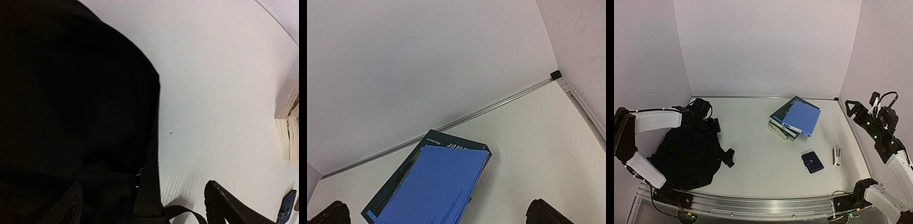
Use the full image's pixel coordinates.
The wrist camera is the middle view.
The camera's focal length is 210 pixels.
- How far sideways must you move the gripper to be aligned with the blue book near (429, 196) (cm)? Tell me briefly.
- Just about 2.2 cm to the left.
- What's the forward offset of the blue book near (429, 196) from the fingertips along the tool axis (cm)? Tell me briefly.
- The blue book near (429, 196) is 19.5 cm ahead.
